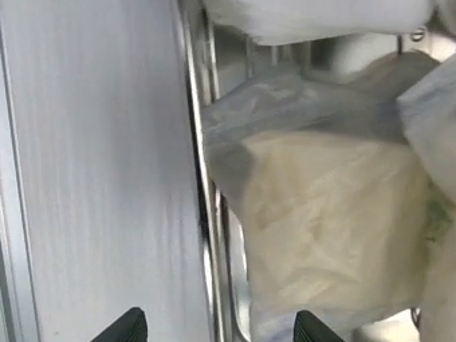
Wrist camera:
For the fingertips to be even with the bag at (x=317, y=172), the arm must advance 5 cm.
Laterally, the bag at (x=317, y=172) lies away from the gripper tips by 3 cm to the right.
